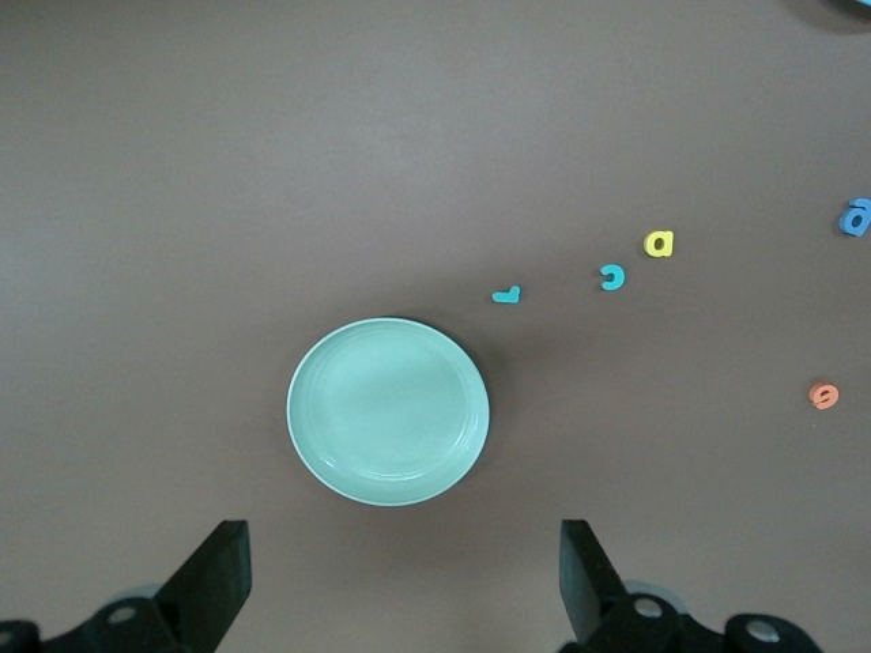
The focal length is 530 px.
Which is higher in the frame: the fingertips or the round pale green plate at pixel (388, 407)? the round pale green plate at pixel (388, 407)
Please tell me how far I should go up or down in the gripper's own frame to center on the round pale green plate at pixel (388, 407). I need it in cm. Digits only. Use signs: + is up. -4.7
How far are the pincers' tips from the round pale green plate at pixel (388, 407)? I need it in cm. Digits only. 37.7
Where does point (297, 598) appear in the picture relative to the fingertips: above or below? below
